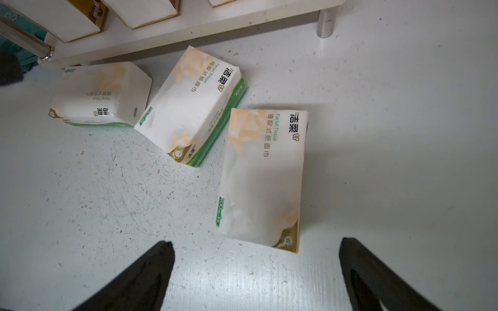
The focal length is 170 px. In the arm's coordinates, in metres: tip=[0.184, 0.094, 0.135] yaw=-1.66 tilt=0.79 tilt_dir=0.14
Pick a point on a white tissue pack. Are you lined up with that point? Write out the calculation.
White tissue pack: at (258, 206)
Going straight down, the gripper lands at: (271, 233)
Offset right in the picture ≈ -0.012 m
Offset up in the picture ≈ 0.023 m
Picture right, in the arm's axes = (cos(yaw), sin(yaw)) = (cos(-1.66), sin(-1.66)) = (-0.089, -0.996)
Picture up, in the arm's axes = (-sin(yaw), cos(yaw)) = (0.996, -0.089)
Move = offset right * picture right + offset up * picture up = -0.012 * (-0.089, -0.996) + 0.023 * (0.996, -0.089) = (0.024, 0.010) m
Goal = tip + move = (0.184, 0.094) + (0.024, 0.010) = (0.208, 0.104) m
Length of the move = sqrt(0.024^2 + 0.010^2) = 0.026 m
Lined up (within 0.02 m)? 0.026 >= 0.02, so no
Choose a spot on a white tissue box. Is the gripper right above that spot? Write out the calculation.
White tissue box: at (101, 96)
Going straight down, the gripper lands at: (271, 233)
Offset right in the picture ≈ -0.253 m
Offset up in the picture ≈ 0.171 m
Picture right, in the arm's axes = (cos(yaw), sin(yaw)) = (cos(-1.66), sin(-1.66)) = (-0.089, -0.996)
Picture up, in the arm's axes = (-sin(yaw), cos(yaw)) = (0.996, -0.089)
Move = offset right * picture right + offset up * picture up = -0.253 * (-0.089, -0.996) + 0.171 * (0.996, -0.089) = (0.193, 0.237) m
Goal = tip + move = (0.184, 0.094) + (0.193, 0.237) = (0.377, 0.331) m
Length of the move = sqrt(0.193^2 + 0.237^2) = 0.306 m
Lined up (within 0.02 m)? 0.306 >= 0.02, so no
